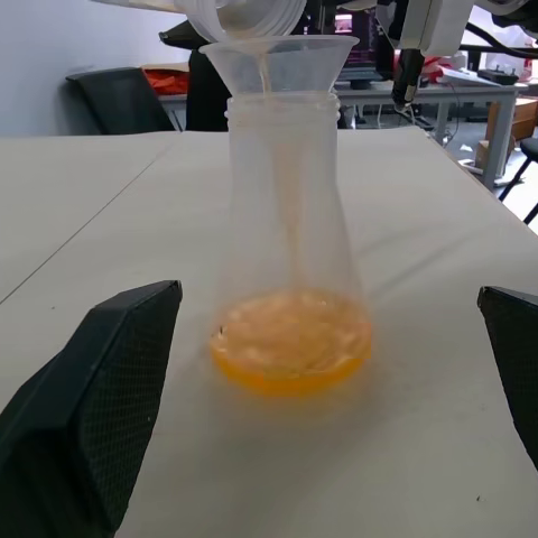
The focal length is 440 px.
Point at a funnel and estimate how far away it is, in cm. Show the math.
Position in the image: (295, 62)
Edge pixels: (216, 68), (344, 62)
Size in pixels = sqrt((344 - 216)**2 + (68 - 62)**2) = 128 px
Real size ~ 4.9 cm
Depth = focal length * real size / size in pixels = 440 * 4.9 / 128 = 16.8 cm
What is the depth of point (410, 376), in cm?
21.9
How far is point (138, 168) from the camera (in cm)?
59.0
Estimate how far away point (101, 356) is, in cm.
6.4
